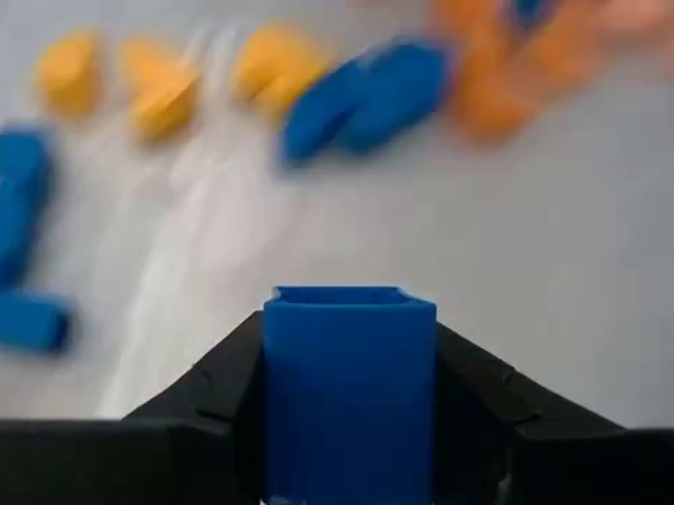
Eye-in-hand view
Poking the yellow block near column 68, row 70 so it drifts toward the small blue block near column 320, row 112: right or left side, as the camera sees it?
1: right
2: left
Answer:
2: left
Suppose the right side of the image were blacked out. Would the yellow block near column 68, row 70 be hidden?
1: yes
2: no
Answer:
2: no
